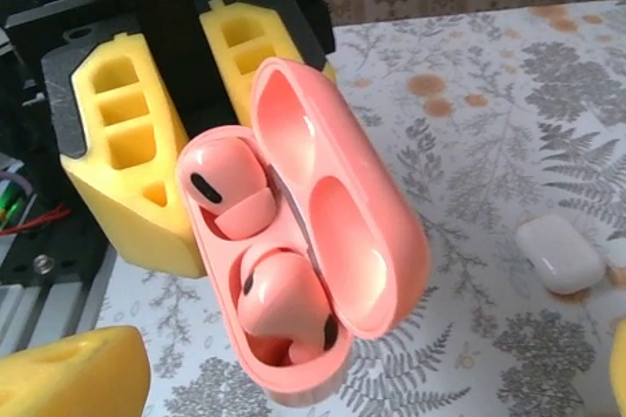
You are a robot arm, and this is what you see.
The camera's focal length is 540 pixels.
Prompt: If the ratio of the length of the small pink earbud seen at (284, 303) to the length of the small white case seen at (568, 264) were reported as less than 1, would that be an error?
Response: No

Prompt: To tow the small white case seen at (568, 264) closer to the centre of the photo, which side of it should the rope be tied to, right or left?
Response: Left

